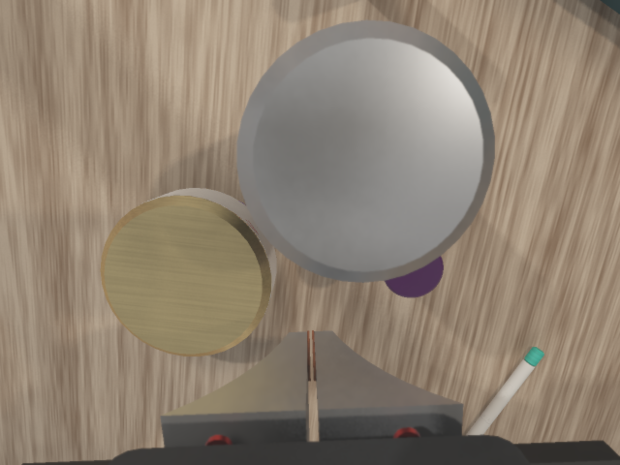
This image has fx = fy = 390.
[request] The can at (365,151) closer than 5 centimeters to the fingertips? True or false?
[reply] false
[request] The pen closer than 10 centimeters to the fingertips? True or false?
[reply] false
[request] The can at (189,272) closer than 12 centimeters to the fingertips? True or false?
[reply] true
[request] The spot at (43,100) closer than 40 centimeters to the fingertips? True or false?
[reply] true
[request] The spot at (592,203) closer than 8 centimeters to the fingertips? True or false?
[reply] false
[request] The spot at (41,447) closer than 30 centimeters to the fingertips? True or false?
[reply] true
